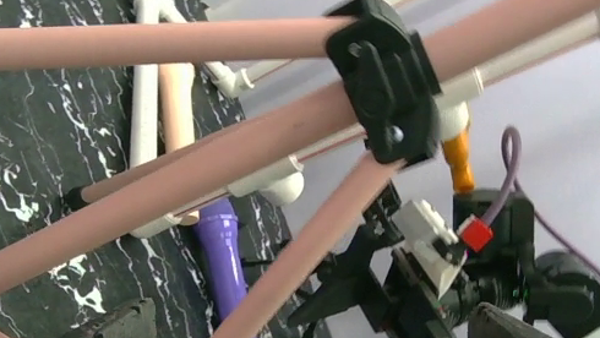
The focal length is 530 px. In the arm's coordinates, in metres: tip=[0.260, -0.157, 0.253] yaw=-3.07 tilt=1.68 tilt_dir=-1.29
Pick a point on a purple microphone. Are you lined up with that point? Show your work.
Purple microphone: at (217, 225)
Spot straight below the gripper: below the image
Error right in the image ≈ 0.146 m
Error up in the image ≈ 0.364 m
Image right, in the arm's axes = (cos(yaw), sin(yaw)) = (cos(-3.07), sin(-3.07)) = (-0.997, -0.072)
Image up, in the arm's axes = (-sin(yaw), cos(yaw)) = (0.072, -0.997)
Move = error right * image right + error up * image up = 0.146 * (-0.997, -0.072) + 0.364 * (0.072, -0.997) = (-0.119, -0.373) m
New position = tip + move = (0.260, -0.157) + (-0.119, -0.373) = (0.141, -0.530) m
Length of the move = sqrt((-0.119)^2 + (-0.373)^2) = 0.392 m
Lined up (within 0.02 m)? 0.392 >= 0.02, so no
